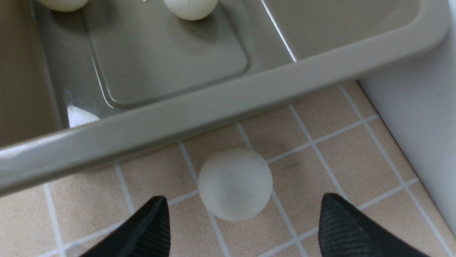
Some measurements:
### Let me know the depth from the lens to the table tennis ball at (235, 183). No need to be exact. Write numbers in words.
fifteen centimetres

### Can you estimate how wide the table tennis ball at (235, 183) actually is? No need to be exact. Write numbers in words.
four centimetres

